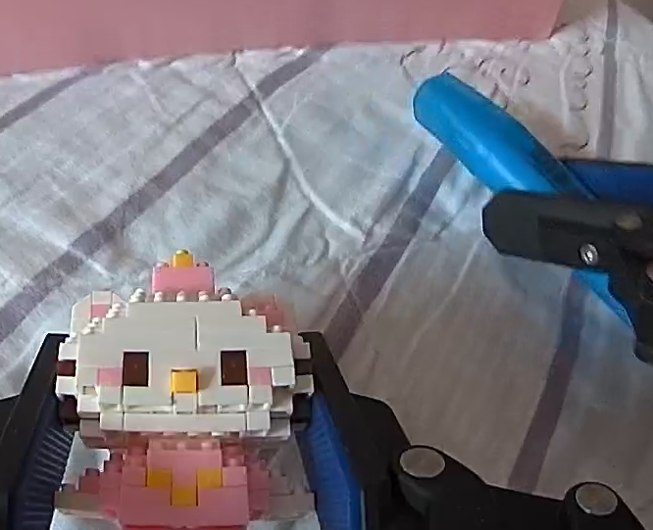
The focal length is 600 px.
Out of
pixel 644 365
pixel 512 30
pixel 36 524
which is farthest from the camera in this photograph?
pixel 512 30

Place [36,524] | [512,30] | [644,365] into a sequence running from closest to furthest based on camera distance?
[36,524]
[644,365]
[512,30]

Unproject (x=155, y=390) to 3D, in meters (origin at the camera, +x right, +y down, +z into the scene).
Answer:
(-0.027, 0.021, 0.095)

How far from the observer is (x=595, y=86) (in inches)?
10.44

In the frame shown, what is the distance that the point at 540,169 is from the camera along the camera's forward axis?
171 millimetres

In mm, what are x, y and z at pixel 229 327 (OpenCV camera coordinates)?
(-16, 11, 103)

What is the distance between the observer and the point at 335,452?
89 millimetres

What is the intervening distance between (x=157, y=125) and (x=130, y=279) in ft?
0.210

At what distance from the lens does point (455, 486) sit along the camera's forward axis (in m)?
0.081

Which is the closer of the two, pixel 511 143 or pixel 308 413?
pixel 308 413

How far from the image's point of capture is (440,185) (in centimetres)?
19.8

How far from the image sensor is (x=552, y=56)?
0.906 feet

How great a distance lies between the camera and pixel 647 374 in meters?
0.164

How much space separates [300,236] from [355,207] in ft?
0.073

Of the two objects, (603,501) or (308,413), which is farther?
(308,413)

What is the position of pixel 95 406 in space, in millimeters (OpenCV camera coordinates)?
(-37, 24, 93)

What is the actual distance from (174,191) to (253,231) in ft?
0.088

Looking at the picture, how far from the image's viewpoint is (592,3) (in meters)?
0.335

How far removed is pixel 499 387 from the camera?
153 millimetres

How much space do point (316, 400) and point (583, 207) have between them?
9.0 cm

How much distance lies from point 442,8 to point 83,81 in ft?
0.521

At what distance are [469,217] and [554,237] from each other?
4.1cm

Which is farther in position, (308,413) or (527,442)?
(527,442)
